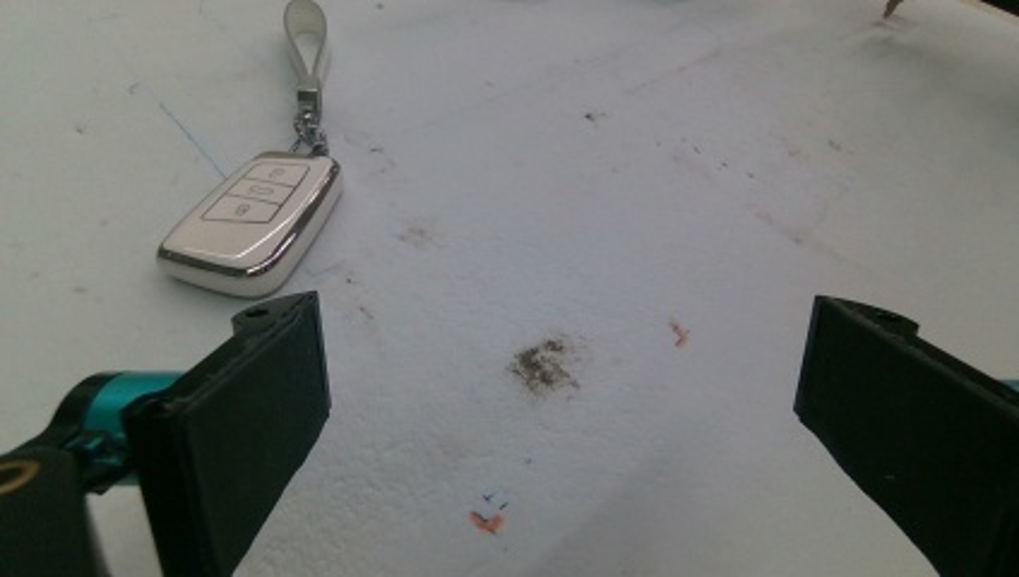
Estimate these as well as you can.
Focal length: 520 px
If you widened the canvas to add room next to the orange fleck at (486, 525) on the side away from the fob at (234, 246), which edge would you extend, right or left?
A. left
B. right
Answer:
B
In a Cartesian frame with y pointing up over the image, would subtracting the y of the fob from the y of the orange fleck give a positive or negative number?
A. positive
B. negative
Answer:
B
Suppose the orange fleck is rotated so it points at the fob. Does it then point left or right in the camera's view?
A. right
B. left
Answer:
B
